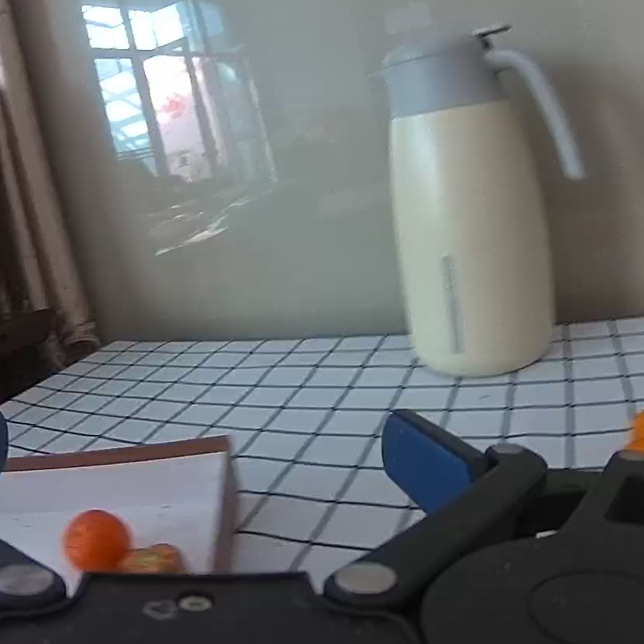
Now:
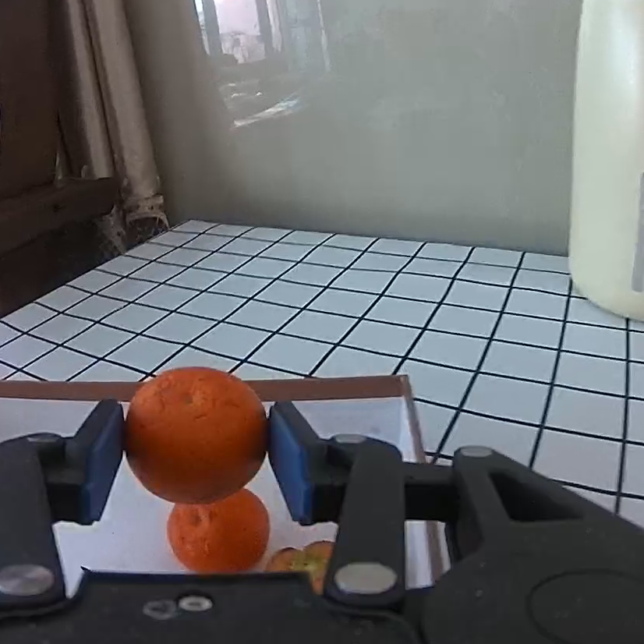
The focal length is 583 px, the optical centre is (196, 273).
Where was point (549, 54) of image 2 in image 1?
[389, 167]
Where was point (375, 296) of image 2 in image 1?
[250, 387]
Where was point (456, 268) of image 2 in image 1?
[322, 357]
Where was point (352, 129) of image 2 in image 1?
[238, 251]
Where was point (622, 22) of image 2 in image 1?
[420, 136]
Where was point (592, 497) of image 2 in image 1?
[387, 512]
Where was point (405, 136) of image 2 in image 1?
[280, 252]
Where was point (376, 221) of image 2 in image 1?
[267, 326]
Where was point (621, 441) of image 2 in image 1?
hidden
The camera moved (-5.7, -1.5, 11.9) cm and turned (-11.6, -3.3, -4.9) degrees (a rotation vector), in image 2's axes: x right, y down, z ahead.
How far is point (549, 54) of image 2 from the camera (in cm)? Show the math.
Match in image 1: (389, 167)
Lens distortion: too large to triangulate
Estimated depth ≈ 40.1 cm
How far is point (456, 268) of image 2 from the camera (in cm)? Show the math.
Match in image 1: (322, 357)
Lens distortion: too large to triangulate
Estimated depth ≈ 44.1 cm
